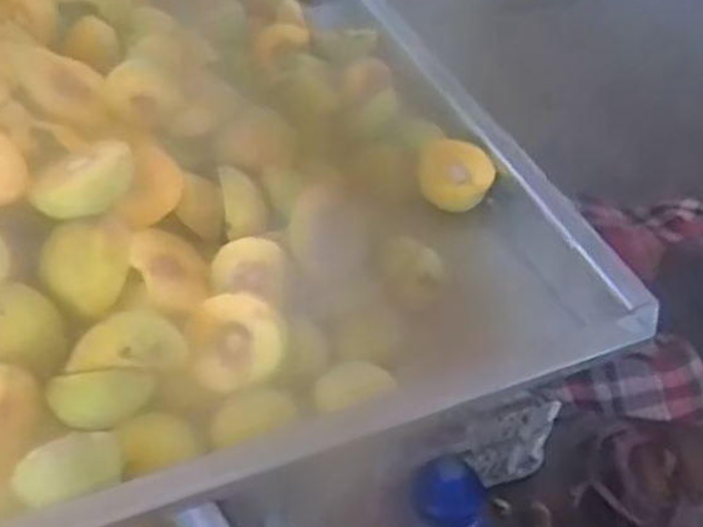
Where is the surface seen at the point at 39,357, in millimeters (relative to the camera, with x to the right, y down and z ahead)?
(-181, 55, 501)

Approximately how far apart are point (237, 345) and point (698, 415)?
1.162ft

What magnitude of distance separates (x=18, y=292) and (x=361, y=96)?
38.5 centimetres

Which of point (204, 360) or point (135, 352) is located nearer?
point (135, 352)

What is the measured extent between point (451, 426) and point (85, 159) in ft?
1.64

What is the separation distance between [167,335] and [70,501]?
0.11 meters

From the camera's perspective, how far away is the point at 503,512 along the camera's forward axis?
0.91m

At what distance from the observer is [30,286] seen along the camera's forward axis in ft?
1.75

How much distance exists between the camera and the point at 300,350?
0.57 m

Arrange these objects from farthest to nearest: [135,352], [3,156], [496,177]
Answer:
[496,177] → [3,156] → [135,352]

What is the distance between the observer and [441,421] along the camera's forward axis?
0.89 meters

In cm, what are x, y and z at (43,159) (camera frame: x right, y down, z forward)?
(-20.3, -6.9, 56.9)

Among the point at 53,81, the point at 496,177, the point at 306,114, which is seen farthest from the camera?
the point at 306,114

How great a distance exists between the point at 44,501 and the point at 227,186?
0.24 metres

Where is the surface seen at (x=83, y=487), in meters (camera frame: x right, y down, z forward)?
(-0.140, 0.117, 0.448)

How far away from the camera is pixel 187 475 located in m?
0.46

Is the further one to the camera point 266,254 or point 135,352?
point 266,254

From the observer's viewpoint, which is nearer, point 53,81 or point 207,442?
point 207,442

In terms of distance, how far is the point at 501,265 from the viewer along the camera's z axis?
66.6 centimetres

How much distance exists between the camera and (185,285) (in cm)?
56.3

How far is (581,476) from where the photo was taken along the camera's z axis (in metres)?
0.74

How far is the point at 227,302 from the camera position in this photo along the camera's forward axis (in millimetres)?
532

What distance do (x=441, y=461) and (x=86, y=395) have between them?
0.36m
